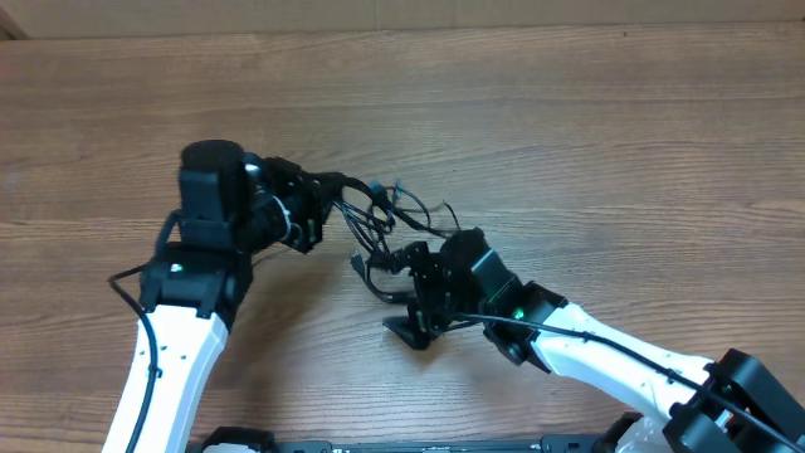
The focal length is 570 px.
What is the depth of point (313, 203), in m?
0.64
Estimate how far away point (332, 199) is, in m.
0.68
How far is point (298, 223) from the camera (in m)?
0.63
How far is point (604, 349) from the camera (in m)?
0.53
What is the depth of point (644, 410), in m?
0.50
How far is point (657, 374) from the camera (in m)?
0.48
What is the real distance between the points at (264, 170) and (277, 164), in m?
0.02
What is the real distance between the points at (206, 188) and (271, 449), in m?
0.36
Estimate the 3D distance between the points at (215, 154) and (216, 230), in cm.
7.1
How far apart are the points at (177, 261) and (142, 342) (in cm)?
7.6
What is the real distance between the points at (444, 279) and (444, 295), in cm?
2.3
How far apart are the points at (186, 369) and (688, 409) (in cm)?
39.1
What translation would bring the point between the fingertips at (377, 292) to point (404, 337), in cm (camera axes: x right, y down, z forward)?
3.7, 5.8, -3.1
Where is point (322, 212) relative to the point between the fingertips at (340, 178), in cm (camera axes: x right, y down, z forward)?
-1.3, 4.4, -6.4
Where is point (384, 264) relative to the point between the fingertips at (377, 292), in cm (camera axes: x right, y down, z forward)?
1.1, -4.3, -6.7
